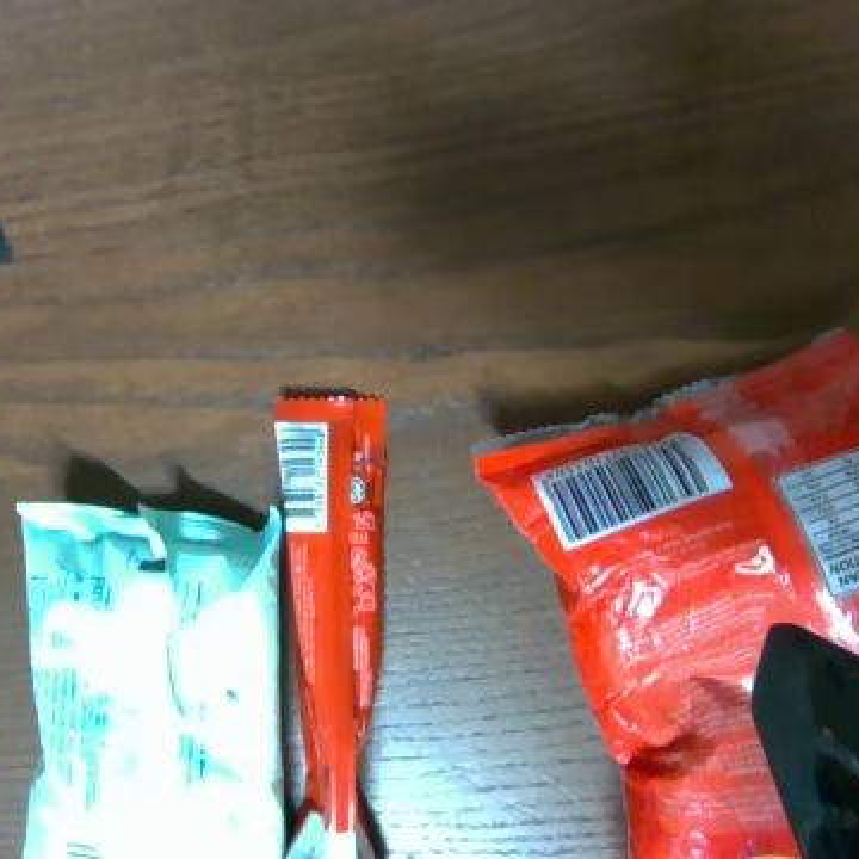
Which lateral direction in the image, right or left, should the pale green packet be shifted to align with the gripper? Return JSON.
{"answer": "right"}
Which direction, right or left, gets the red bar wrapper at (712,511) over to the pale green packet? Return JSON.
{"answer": "left"}
